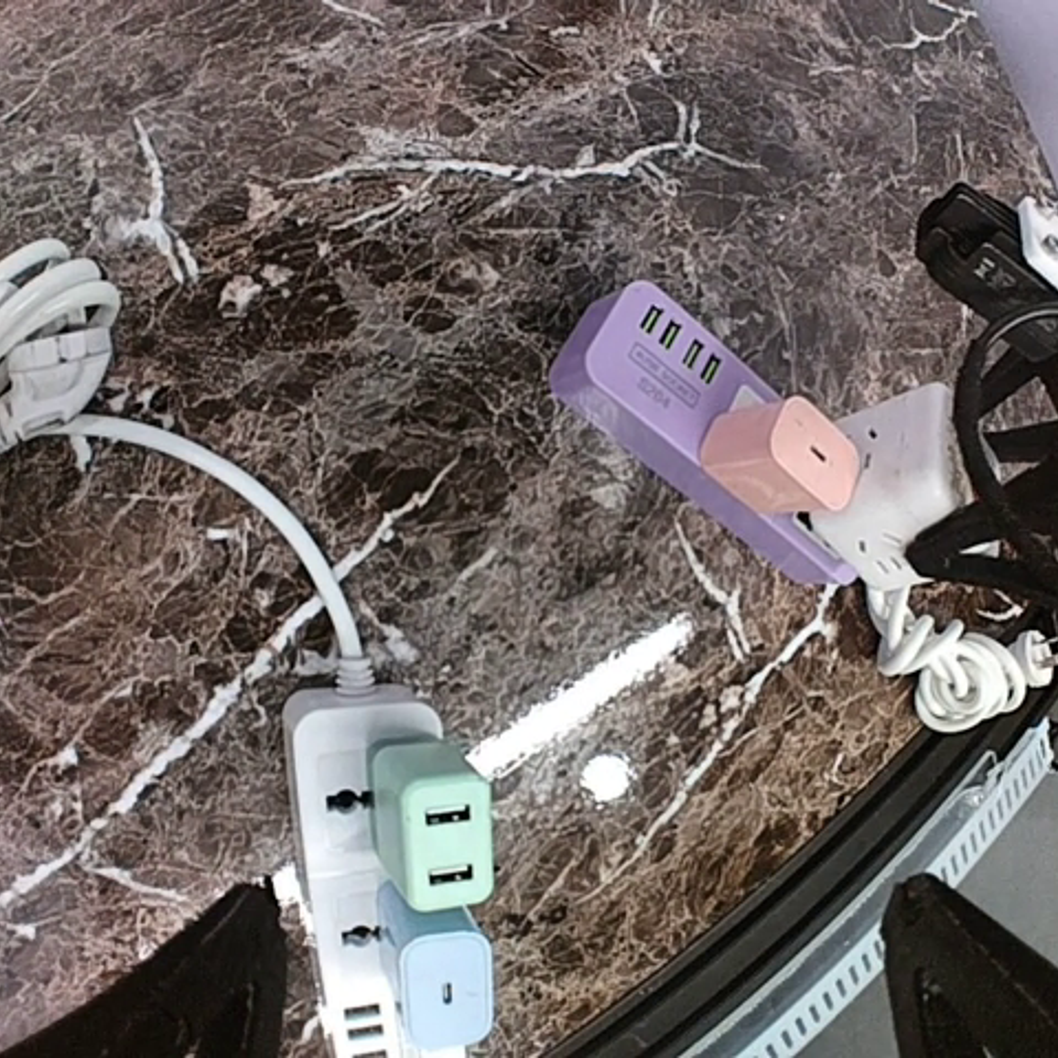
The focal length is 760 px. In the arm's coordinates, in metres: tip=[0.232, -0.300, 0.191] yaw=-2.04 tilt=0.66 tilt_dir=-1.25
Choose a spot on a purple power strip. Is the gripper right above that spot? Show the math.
Purple power strip: at (635, 369)
Where the gripper would land: (363, 723)
Offset right in the image ≈ 0.099 m
Offset up in the image ≈ 0.119 m
Image right, in the arm's axes = (cos(yaw), sin(yaw)) = (cos(-2.04), sin(-2.04)) = (-0.452, -0.892)
Image up, in the arm's axes = (-sin(yaw), cos(yaw)) = (0.892, -0.452)
Move = offset right * image right + offset up * image up = 0.099 * (-0.452, -0.892) + 0.119 * (0.892, -0.452) = (0.061, -0.142) m
Target = tip + move = (0.232, -0.300) + (0.061, -0.142) = (0.293, -0.442) m
Length of the move = sqrt(0.061^2 + (-0.142)^2) = 0.155 m
Lined up (within 0.02 m)? 0.155 >= 0.02, so no
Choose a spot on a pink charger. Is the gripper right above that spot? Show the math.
Pink charger: at (779, 452)
Where the gripper would land: (363, 723)
Offset right in the image ≈ 0.129 m
Offset up in the image ≈ 0.083 m
Image right, in the arm's axes = (cos(yaw), sin(yaw)) = (cos(-2.04), sin(-2.04)) = (-0.452, -0.892)
Image up, in the arm's axes = (-sin(yaw), cos(yaw)) = (0.892, -0.452)
Move = offset right * image right + offset up * image up = 0.129 * (-0.452, -0.892) + 0.083 * (0.892, -0.452) = (0.016, -0.153) m
Target = tip + move = (0.232, -0.300) + (0.016, -0.153) = (0.248, -0.453) m
Length of the move = sqrt(0.016^2 + (-0.153)^2) = 0.154 m
Lined up (within 0.02 m)? 0.154 >= 0.02, so no
